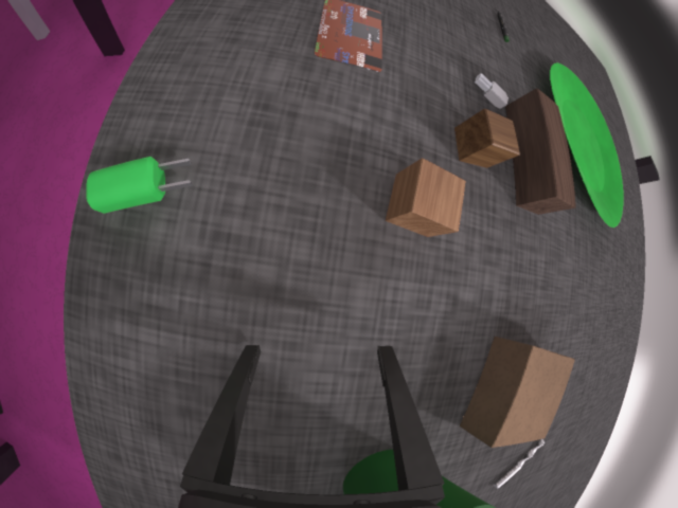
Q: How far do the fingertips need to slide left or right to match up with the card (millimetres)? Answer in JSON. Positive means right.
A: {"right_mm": 22}
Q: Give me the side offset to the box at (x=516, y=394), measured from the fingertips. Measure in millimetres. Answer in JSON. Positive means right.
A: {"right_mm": 142}
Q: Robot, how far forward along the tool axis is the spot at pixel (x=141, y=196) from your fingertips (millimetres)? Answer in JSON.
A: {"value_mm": 11}
